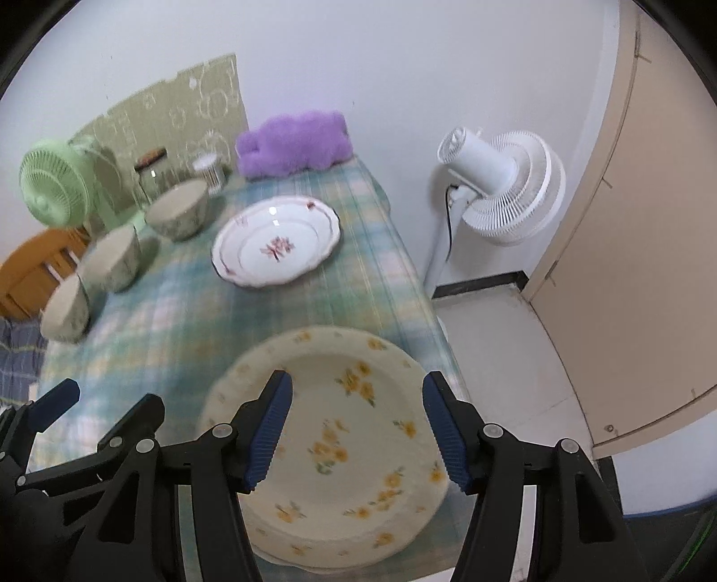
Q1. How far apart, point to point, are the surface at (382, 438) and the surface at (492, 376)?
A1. 940 millimeters

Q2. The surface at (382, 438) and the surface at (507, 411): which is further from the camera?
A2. the surface at (507, 411)

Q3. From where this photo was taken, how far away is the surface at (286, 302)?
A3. 316 millimeters

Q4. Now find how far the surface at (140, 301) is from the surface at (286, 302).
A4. 248 millimeters

